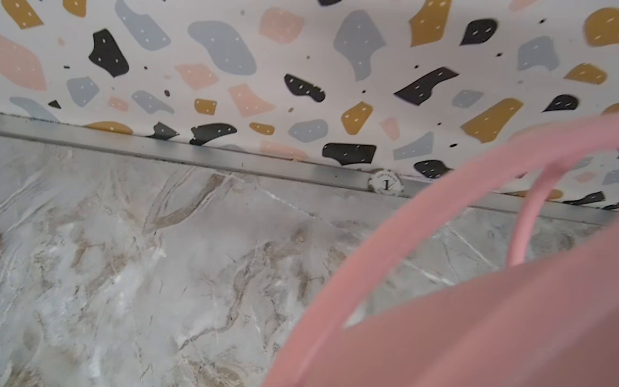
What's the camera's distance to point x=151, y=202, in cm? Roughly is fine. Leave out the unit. 32
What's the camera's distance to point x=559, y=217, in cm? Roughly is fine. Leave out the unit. 47
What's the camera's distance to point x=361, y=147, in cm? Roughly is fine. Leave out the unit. 40
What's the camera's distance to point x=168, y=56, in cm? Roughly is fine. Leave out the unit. 30
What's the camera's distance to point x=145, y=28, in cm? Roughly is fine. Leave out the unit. 27
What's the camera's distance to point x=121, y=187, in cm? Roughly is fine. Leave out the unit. 32
